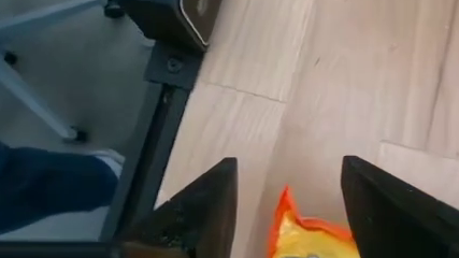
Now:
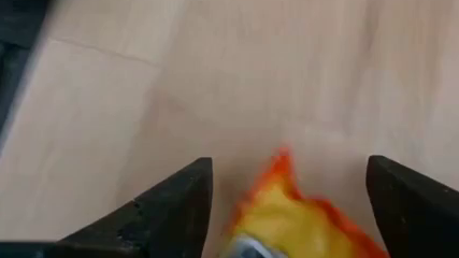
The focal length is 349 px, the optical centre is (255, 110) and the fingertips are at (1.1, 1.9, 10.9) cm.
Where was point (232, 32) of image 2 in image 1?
[339, 76]
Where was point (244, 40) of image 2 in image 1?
[347, 81]
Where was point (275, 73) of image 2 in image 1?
[372, 108]
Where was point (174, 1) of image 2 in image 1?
[296, 52]
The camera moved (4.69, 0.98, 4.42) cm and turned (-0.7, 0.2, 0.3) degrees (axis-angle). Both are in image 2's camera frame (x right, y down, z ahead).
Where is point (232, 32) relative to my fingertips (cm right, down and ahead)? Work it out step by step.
Match in image 1: (339, 76)
Lens distortion: small
Without the rotation = (339, 76) rotated by (0.7, -0.2, -0.3) degrees = (338, 71)
Shift in x = 338 - 232 = 106 px
Pixels from centre = 338 - 255 = 83 px
Depth = (focal length × move right - pixels from centre × move ahead) / shift = (349 × 4.69 - 83 × 4.42) / 106 = (1636.81 - 366.86) / 106 = 1269.95 / 106 = 12.0 cm
Right of the camera = (x - centre x) × depth / focal length = (232 - 255) × 12.0 / 349 = -0.8 cm
Down from the camera = (y - centre y) × depth / focal length = (32 - 110) × 12.0 / 349 = -2.7 cm
Offset = (right, down, depth) - fingertips = (-0.8, -2.7, 12.0) - (1.1, 1.9, 10.9) = (-1.9, -4.6, 1.1) cm
If I closed now, would that point be between the fingertips? no
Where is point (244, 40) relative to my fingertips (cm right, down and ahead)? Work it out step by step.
Match in image 1: (347, 81)
Lens distortion: small
Without the rotation = (347, 81) rotated by (0.7, -0.2, -0.3) degrees = (346, 76)
Shift in x = 346 - 244 = 102 px
Pixels from centre = 346 - 255 = 91 px
Depth = (focal length × move right - pixels from centre × move ahead) / shift = (349 × 4.69 - 91 × 4.42) / 102 = (1636.81 - 402.22) / 102 = 1234.59 / 102 = 12.1 cm
Right of the camera = (x - centre x) × depth / focal length = (244 - 255) × 12.1 / 349 = -0.4 cm
Down from the camera = (y - centre y) × depth / focal length = (40 - 110) × 12.1 / 349 = -2.4 cm
Offset = (right, down, depth) - fingertips = (-0.4, -2.4, 12.1) - (1.1, 1.9, 10.9) = (-1.5, -4.3, 1.2) cm
If I closed now, would that point be between the fingertips? no
